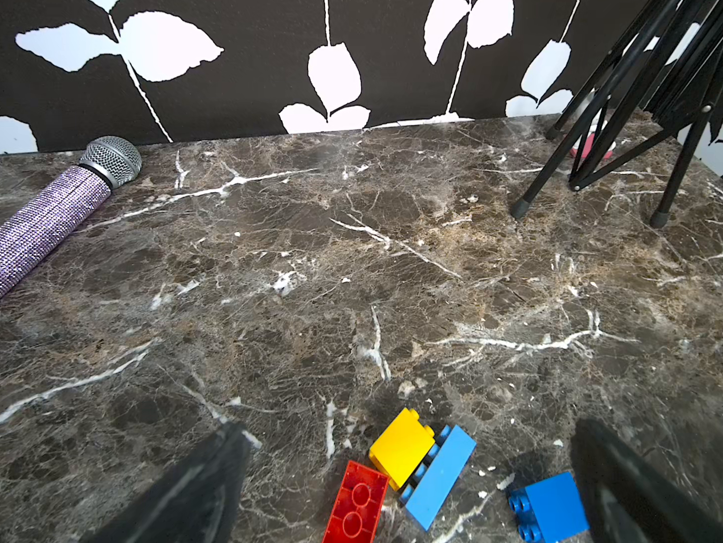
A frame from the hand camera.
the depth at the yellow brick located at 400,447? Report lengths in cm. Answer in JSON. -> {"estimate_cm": 24.5}
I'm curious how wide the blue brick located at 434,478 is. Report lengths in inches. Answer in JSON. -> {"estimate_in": 1.0}
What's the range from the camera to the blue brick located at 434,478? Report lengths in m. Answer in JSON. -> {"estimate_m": 0.236}
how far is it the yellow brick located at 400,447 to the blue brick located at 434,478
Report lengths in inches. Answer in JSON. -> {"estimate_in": 1.2}
